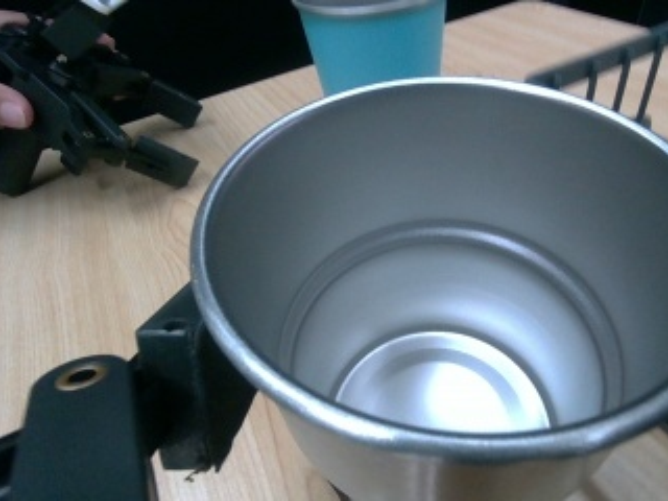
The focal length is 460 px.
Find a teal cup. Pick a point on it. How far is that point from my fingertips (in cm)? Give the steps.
Where the fingertips would meet: pixel (431, 276), depth ≈ 11.2 cm
Teal cup: pixel (372, 36), depth ≈ 21.8 cm
Forward = object depth − fingertip depth = 21.8 − 11.2 = 10.6 cm
Right of the fingertips ≈ -2.0 cm
Down from the fingertips ≈ -11.0 cm
Distance = √(forward² + right² + down²) = √(10.6² + (-2.0)² + (-11.0)²) = 15.4 cm
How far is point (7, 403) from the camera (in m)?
0.20
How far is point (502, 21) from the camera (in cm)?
51.5
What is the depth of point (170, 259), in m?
0.27
